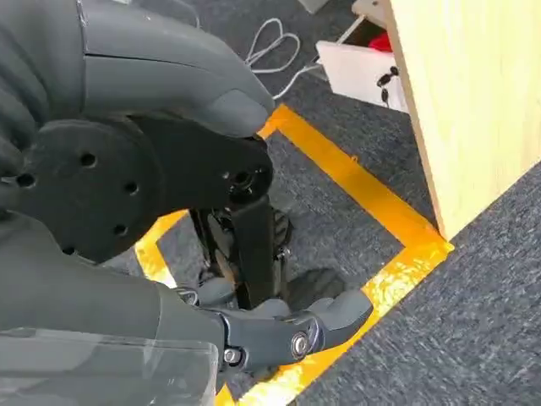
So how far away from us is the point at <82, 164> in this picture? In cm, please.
~20.3 cm
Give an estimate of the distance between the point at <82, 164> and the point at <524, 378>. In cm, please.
~58.2 cm
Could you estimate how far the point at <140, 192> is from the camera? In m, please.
~0.231 m
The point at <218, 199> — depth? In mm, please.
~339 mm
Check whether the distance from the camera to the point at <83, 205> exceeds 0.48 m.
no
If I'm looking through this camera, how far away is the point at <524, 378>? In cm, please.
~47.9 cm
